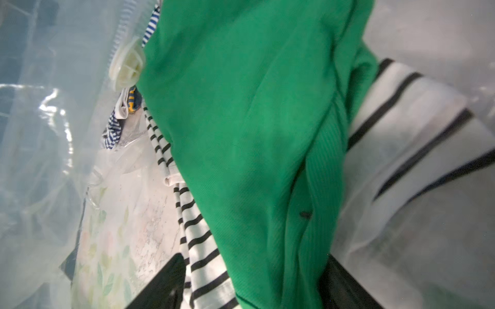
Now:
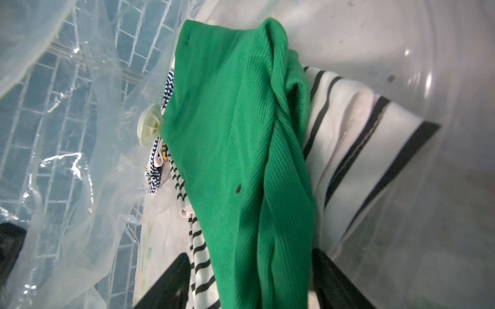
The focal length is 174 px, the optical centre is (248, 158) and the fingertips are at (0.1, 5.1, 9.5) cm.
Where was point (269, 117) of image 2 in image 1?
[328, 98]
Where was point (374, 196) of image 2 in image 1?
[415, 197]
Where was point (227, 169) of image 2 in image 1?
[240, 142]
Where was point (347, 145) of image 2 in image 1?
[416, 148]
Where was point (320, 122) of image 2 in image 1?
[380, 116]
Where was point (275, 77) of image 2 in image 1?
[344, 49]
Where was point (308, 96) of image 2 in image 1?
[370, 82]
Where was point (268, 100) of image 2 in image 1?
[331, 77]
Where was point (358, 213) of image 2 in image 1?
[399, 210]
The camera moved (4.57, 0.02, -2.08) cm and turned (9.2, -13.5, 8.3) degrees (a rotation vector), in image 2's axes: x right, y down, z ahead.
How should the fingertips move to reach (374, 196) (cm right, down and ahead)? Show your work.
Match in image 1: (415, 197)
Lens distortion: small
Without the rotation = (415, 197) rotated by (-9.2, 13.5, -8.3) degrees = (541, 208)
Disparity in x = 541 - 374 = 167 px
Pixels from centre = 541 - 248 = 293 px
Depth = (focal length * move right - pixels from centre * move ahead) / disparity = (174 * 4.57 - 293 * (-2.08)) / 167 = (795.18 - (-609.44)) / 167 = 1404.62 / 167 = 8.4 cm
Right of the camera = (x - centre x) * depth / focal length = (374 - 248) * 8.4 / 174 = 6.1 cm
Down from the camera = (y - centre y) * depth / focal length = (196 - 158) * 8.4 / 174 = 1.8 cm
Offset = (right, down, depth) - fingertips = (6.1, 1.8, 8.4) - (0.1, 5.1, 9.5) = (6.0, -3.3, -1.1) cm
If I closed now, would that point be between the fingertips? no
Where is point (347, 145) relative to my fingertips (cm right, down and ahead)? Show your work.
Match in image 1: (416, 148)
Lens distortion: small
Without the rotation = (416, 148) rotated by (-9.2, 13.5, -8.3) degrees = (516, 142)
Disparity in x = 516 - 347 = 169 px
Pixels from centre = 516 - 248 = 268 px
Depth = (focal length * move right - pixels from centre * move ahead) / disparity = (174 * 4.57 - 268 * (-2.08)) / 169 = (795.18 - (-557.44)) / 169 = 1352.62 / 169 = 8.0 cm
Right of the camera = (x - centre x) * depth / focal length = (347 - 248) * 8.0 / 174 = 4.6 cm
Down from the camera = (y - centre y) * depth / focal length = (145 - 158) * 8.0 / 174 = -0.6 cm
Offset = (right, down, depth) - fingertips = (4.6, -0.6, 8.0) - (0.1, 5.1, 9.5) = (4.5, -5.7, -1.5) cm
If I closed now, would that point be between the fingertips? no
